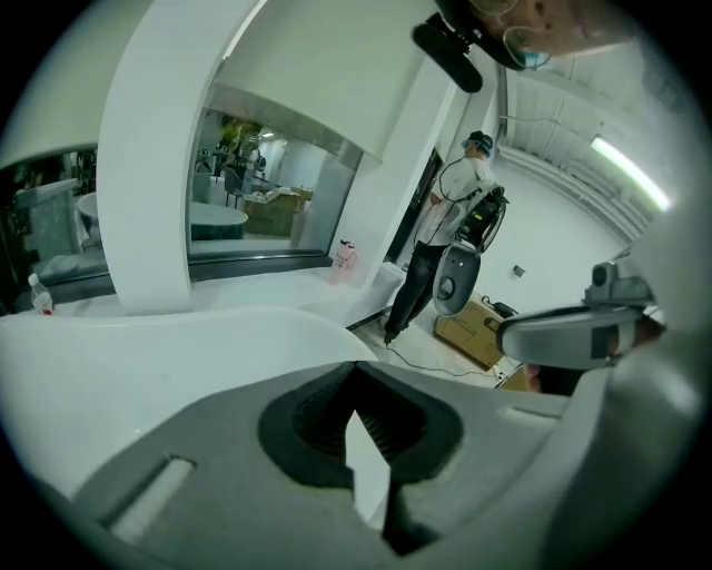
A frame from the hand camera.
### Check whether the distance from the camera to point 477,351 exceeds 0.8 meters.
yes

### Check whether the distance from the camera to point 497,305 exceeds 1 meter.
yes

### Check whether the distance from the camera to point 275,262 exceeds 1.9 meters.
no

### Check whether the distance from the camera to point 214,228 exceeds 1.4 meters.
no

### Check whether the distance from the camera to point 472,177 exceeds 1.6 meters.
no

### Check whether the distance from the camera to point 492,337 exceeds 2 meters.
no

